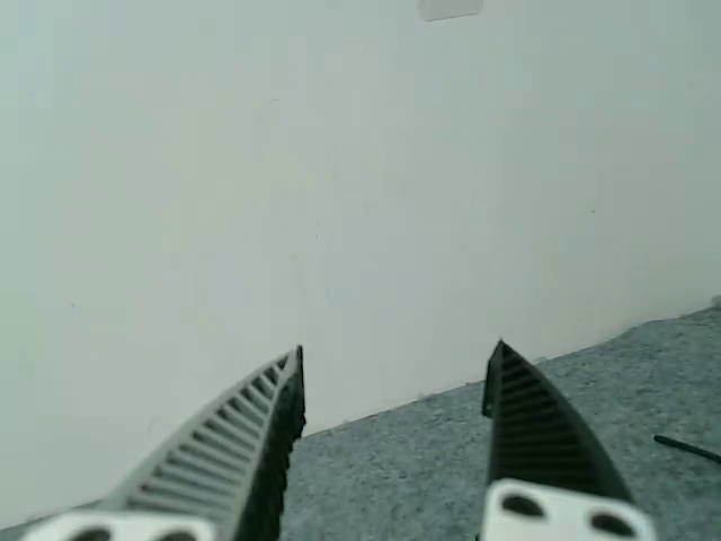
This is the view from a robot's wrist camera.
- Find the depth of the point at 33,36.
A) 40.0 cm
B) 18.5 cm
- A
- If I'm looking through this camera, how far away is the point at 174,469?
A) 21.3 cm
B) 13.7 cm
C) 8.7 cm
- C
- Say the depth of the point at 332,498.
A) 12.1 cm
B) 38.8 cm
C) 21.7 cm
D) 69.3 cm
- B
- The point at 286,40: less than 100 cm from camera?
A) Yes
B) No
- A
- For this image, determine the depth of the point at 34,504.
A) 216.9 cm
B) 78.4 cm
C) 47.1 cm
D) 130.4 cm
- C
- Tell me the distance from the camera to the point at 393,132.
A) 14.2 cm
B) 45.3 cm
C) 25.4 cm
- B
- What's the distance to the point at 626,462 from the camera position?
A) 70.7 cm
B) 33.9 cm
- B
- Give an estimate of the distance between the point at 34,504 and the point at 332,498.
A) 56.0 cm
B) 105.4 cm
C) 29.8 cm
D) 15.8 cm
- C
